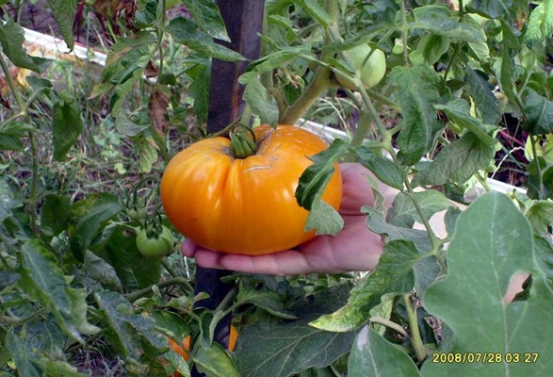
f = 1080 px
Input: What's the overall length of the large orange tomato @ (245, 191)?
Output: Estimated 145mm.
Input: What's the green unripe tomato @ (365, 70)'s width?
Output: Approximately 43mm.
Input: Find the depth of the green unripe tomato @ (365, 70).
Output: Close to 874mm.
Input: real length of the tomato plant leaf @ (375, 287)?
Output: About 88mm, I think.
Input: Depth estimate for the large orange tomato @ (245, 191), please.
Output: I'd estimate 875mm.
